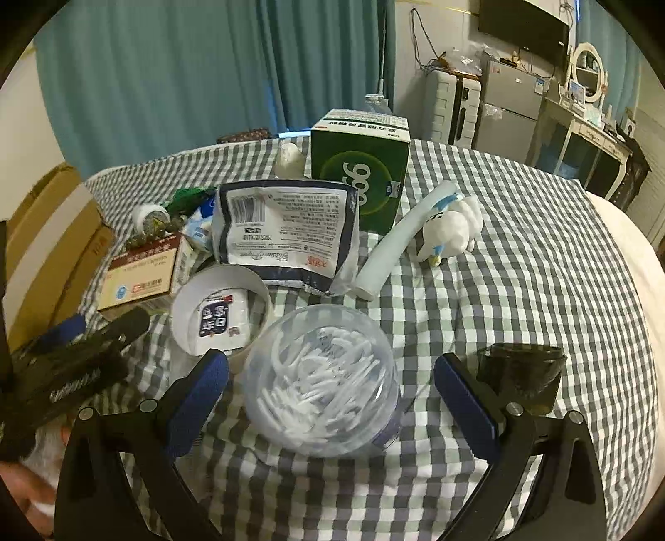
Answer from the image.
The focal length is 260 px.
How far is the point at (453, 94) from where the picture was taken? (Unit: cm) Roughly 100.1 cm.
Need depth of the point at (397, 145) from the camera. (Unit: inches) Roughly 6.7 in.
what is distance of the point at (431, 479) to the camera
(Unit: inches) Roughly 4.4 in.
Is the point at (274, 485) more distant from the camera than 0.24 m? No.
